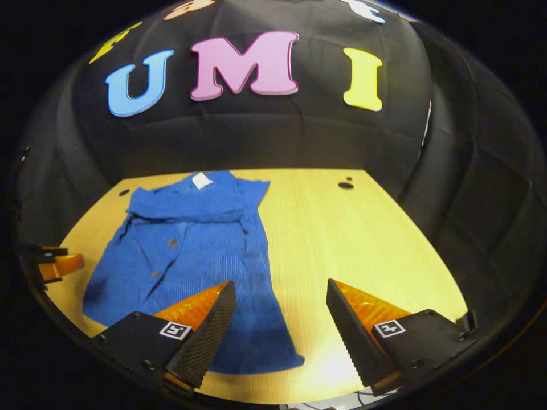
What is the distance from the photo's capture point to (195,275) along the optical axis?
11.15 inches

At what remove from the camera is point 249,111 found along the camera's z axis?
571 mm

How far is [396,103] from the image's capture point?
51.7 cm

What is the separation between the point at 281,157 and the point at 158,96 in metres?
0.597

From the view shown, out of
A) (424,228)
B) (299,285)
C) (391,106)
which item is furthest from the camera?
(424,228)

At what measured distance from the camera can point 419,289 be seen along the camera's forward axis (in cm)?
22.4

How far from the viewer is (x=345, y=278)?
0.923 ft

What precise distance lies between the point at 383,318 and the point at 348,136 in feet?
2.342

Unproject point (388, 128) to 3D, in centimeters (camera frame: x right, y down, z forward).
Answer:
(48.0, -37.0, 59.3)

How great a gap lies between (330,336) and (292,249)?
0.668 ft

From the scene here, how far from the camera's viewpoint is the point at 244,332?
0.196m

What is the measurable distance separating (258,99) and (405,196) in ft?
2.850

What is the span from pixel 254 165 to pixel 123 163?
687 millimetres

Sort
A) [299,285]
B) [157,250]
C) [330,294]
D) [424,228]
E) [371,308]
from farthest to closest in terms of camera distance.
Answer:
[424,228] > [157,250] > [299,285] > [330,294] > [371,308]

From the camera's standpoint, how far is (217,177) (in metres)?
0.637

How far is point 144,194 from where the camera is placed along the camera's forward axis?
0.494 metres

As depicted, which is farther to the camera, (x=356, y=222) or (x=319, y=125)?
(x=319, y=125)

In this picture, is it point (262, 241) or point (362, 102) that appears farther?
point (362, 102)

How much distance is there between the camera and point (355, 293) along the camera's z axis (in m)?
0.108

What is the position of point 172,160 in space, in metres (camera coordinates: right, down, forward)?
(-0.434, -0.219, 0.683)

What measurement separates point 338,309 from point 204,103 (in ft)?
2.400

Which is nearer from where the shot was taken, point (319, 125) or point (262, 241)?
point (262, 241)

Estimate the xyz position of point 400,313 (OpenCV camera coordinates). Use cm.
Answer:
(7.5, 7.2, 6.9)
